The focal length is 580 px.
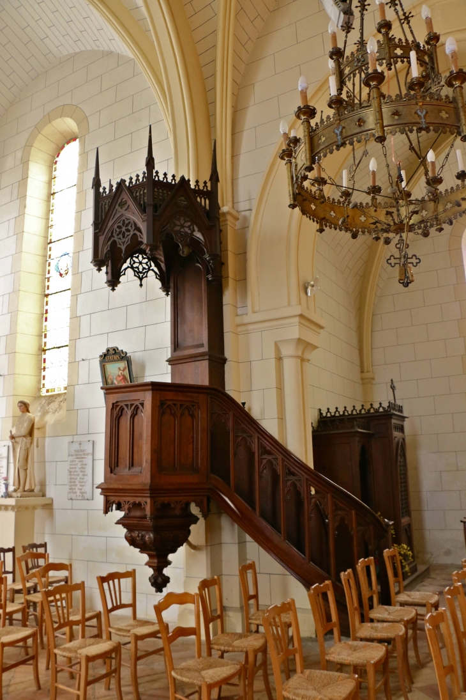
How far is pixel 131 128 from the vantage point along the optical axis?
7.62 metres

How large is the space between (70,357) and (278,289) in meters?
2.95

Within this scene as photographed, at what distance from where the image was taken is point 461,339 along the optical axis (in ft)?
30.7

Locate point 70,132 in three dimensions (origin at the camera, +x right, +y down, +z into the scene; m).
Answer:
(-2.51, -3.35, 8.92)

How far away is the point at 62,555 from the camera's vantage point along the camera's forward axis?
22.8ft

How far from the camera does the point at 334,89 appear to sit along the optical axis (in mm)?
3871

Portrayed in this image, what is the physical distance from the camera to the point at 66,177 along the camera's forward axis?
890 centimetres

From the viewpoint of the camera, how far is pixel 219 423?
5496 millimetres

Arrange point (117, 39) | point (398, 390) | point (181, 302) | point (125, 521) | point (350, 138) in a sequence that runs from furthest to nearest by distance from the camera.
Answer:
point (398, 390)
point (117, 39)
point (181, 302)
point (125, 521)
point (350, 138)

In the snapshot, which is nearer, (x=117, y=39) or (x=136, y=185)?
(x=136, y=185)

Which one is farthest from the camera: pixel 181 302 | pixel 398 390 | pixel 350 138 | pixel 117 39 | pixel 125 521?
pixel 398 390

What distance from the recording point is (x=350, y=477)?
23.8 feet

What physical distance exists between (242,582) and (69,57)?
7889 millimetres

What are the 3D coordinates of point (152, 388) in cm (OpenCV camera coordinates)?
(-69, 33, 493)

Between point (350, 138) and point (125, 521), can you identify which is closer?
point (350, 138)

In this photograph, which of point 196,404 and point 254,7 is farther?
point 254,7

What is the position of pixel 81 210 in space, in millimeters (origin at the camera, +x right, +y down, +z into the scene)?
(-2062, -1902, 7867)

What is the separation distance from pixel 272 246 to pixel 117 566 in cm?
395

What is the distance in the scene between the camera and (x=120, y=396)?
509 cm

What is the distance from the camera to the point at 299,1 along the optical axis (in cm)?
669

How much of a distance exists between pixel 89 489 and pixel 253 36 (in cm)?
573

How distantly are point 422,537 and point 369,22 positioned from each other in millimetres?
7199

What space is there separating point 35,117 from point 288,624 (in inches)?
321
